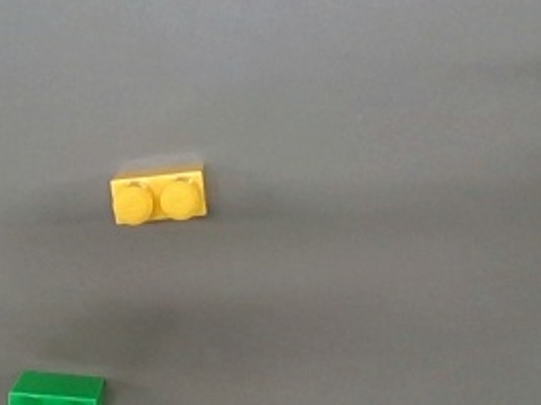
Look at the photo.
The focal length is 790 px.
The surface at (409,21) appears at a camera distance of 21.9 inches.
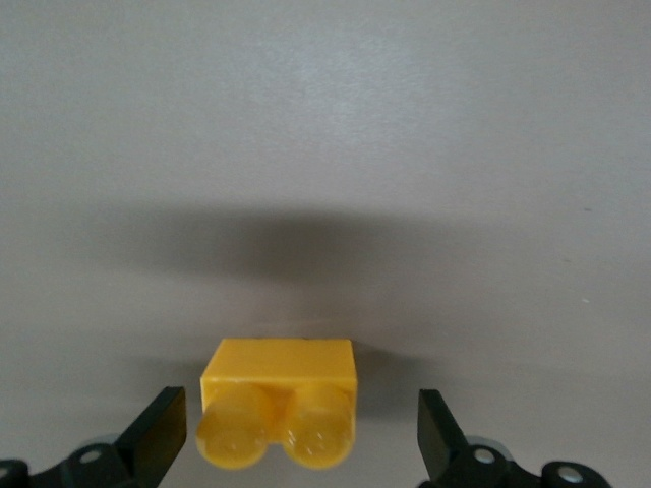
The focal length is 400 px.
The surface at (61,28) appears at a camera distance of 6.3 inches.
